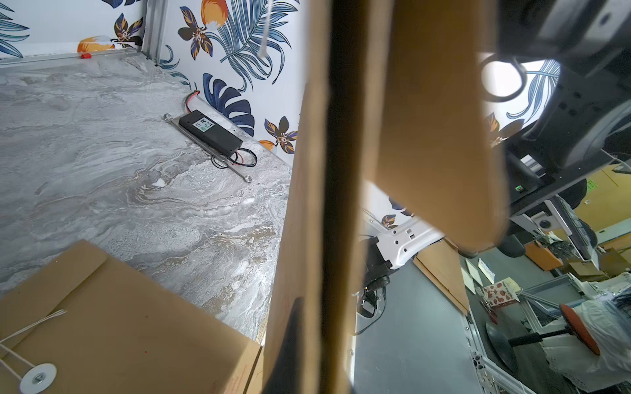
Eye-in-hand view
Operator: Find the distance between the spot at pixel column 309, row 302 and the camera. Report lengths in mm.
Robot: 58 millimeters.
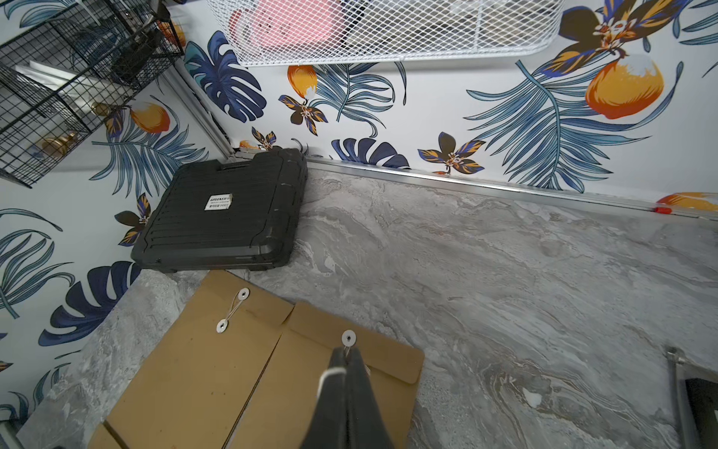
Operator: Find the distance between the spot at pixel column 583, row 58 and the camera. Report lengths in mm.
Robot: 331 millimeters.
